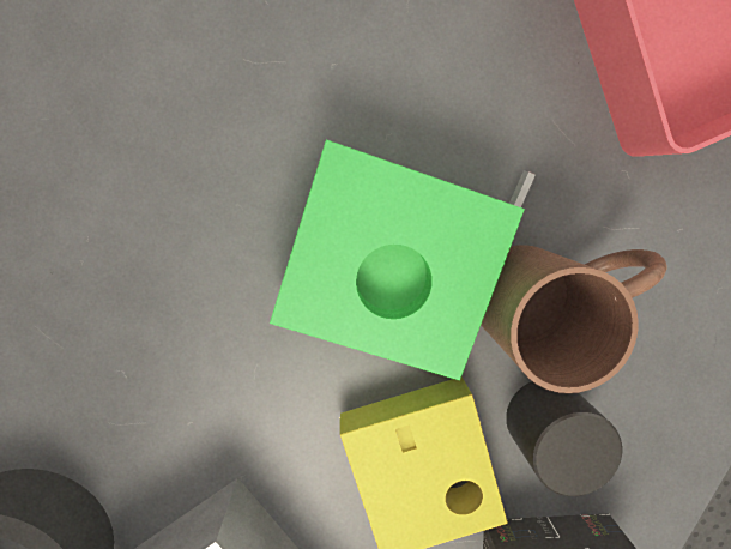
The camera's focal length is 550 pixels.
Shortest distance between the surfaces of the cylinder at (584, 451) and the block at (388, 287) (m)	0.060 metres
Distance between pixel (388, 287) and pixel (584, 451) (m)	0.149 metres
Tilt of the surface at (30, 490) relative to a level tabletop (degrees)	90°
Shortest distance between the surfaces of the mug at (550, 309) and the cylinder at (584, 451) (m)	0.028 metres
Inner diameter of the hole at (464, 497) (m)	0.025 metres
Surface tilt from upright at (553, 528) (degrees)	0°
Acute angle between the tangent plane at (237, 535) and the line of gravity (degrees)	0°
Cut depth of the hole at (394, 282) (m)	0.021 metres
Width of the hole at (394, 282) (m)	0.041 metres
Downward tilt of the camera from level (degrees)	80°
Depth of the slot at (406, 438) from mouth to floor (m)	0.004 metres
